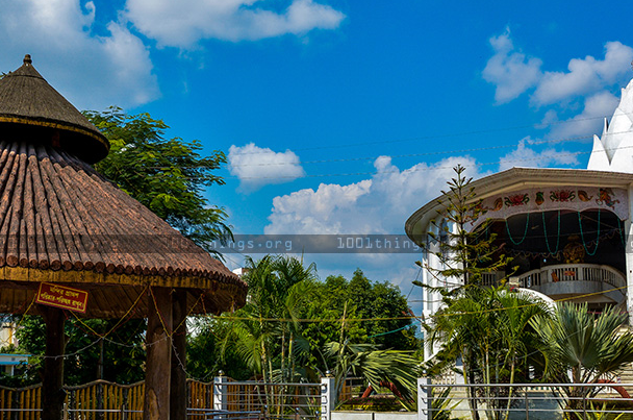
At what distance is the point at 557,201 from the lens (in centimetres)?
3151

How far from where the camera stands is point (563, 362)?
56.4 feet

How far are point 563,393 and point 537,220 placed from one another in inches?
783

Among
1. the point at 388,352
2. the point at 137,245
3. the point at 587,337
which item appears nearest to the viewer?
the point at 137,245

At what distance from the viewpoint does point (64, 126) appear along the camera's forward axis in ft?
34.4

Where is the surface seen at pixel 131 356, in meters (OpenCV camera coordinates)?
(-5.81, 4.62, 22.56)

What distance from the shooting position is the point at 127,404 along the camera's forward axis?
20.5m

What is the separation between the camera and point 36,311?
45.4 ft

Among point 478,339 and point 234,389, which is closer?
point 478,339

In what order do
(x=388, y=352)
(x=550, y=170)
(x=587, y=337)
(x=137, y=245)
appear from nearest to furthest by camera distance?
1. (x=137, y=245)
2. (x=587, y=337)
3. (x=388, y=352)
4. (x=550, y=170)

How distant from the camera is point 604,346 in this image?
16765 millimetres

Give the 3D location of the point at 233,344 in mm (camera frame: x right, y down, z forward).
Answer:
(-2875, 4667, 25002)

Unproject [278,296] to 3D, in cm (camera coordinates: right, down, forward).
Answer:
(-117, 266, 2226)

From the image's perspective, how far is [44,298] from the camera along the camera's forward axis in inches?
358

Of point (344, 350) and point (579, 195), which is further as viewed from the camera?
point (579, 195)

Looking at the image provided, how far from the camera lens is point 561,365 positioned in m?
17.5

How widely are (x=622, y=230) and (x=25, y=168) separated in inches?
1108

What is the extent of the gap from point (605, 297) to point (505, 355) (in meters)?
16.4

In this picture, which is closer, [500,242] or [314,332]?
[314,332]

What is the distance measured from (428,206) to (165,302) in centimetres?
2702

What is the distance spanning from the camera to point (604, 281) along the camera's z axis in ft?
108

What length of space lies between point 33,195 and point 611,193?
90.1 ft

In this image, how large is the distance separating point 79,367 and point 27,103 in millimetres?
13729
